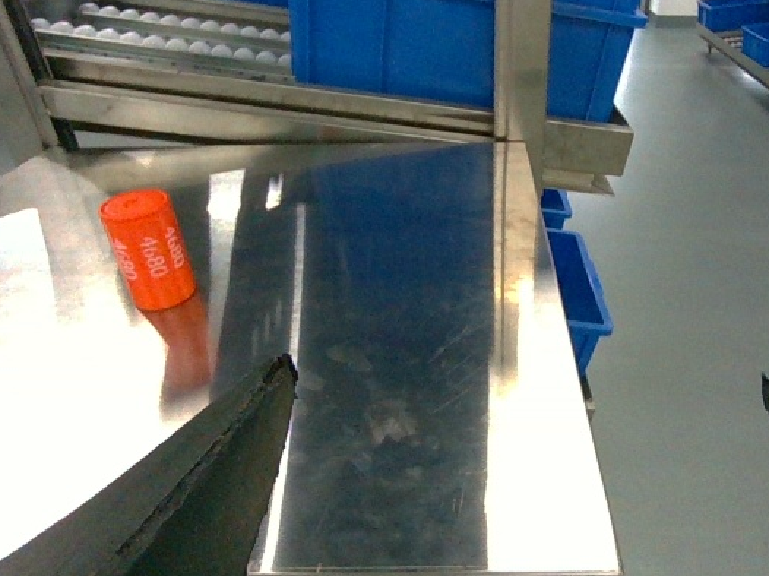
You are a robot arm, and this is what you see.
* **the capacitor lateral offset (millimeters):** left: 250
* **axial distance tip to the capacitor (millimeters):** 284
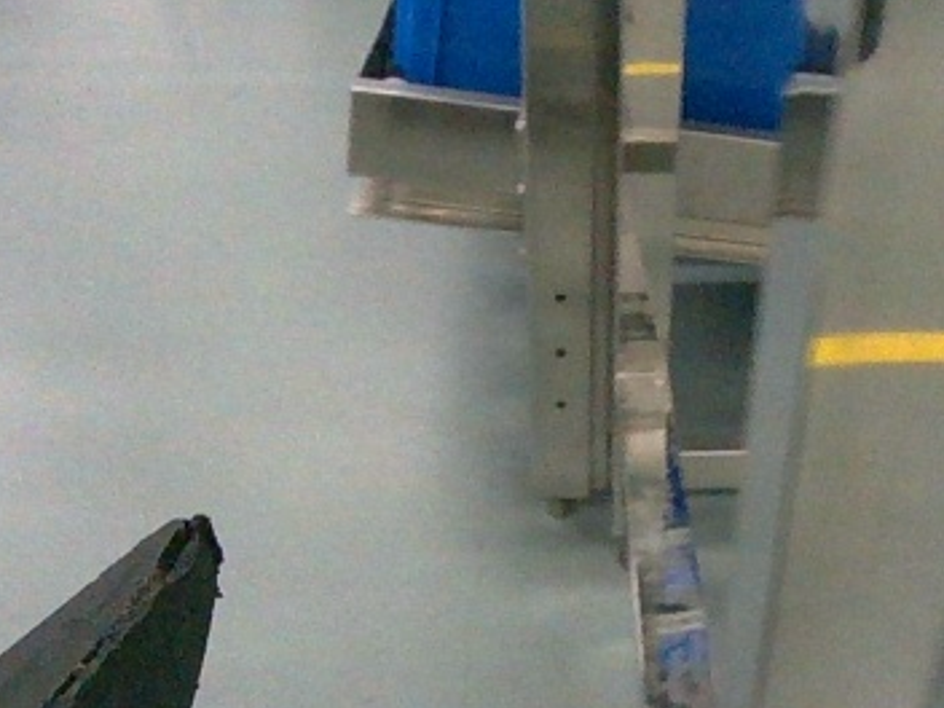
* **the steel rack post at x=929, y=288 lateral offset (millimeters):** right: 53
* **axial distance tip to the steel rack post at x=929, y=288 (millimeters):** 78
